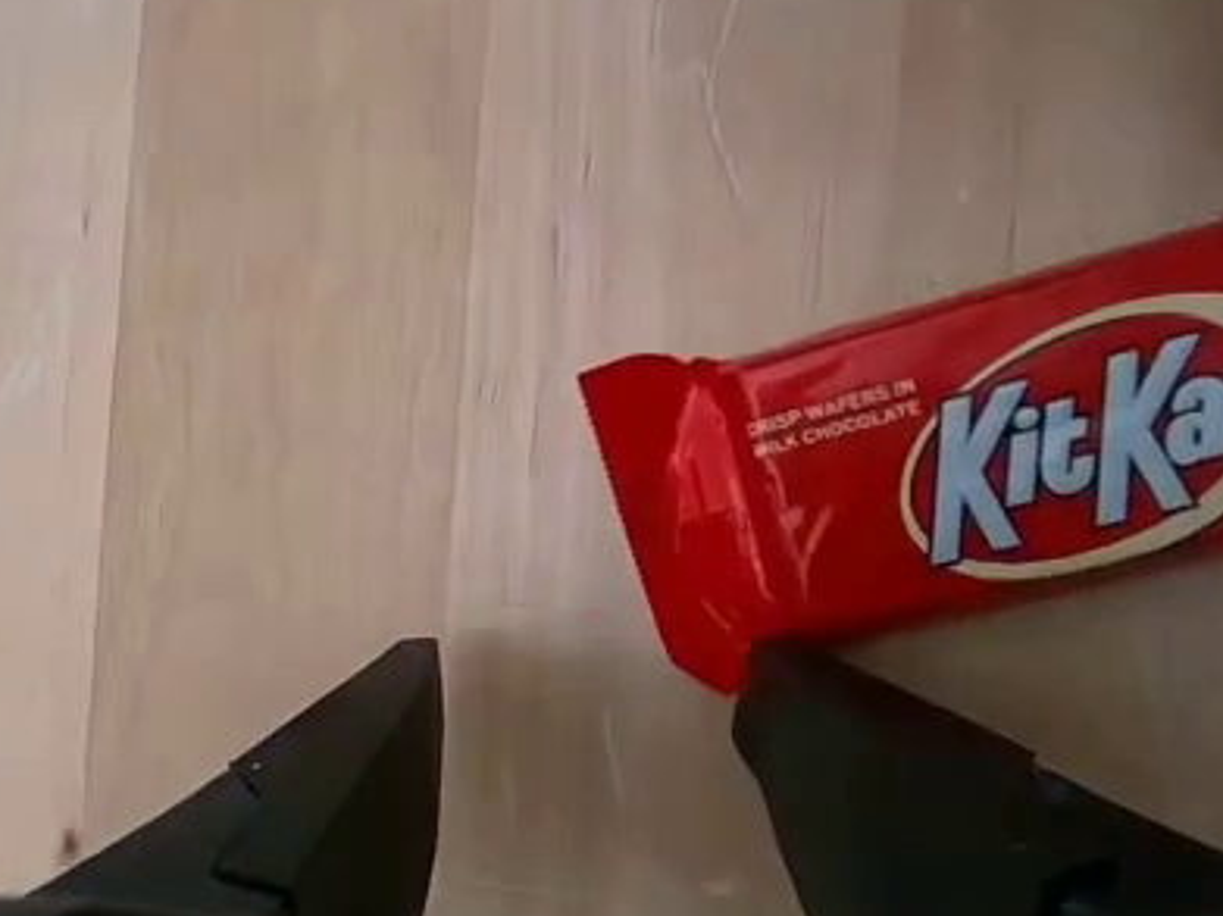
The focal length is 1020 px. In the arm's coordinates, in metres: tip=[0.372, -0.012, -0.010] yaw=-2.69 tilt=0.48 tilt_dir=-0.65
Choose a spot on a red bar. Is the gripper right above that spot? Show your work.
Red bar: pixel (1212, 392)
Spot straight below the gripper: (601, 701)
Offset right in the image ≈ 0.056 m
Offset up in the image ≈ 0.030 m
Image right, in the arm's axes = (cos(yaw), sin(yaw)) = (cos(-2.69), sin(-2.69)) = (-0.900, -0.436)
Image up, in the arm's axes = (-sin(yaw), cos(yaw)) = (0.436, -0.900)
Move = offset right * image right + offset up * image up = 0.056 * (-0.900, -0.436) + 0.030 * (0.436, -0.900) = (-0.037, -0.051) m
New position = tip + move = (0.372, -0.012) + (-0.037, -0.051) = (0.335, -0.063) m
Distance to move = sqrt((-0.037)^2 + (-0.051)^2) = 0.063 m
Lined up (within 0.02 m)? 0.063 >= 0.02, so no
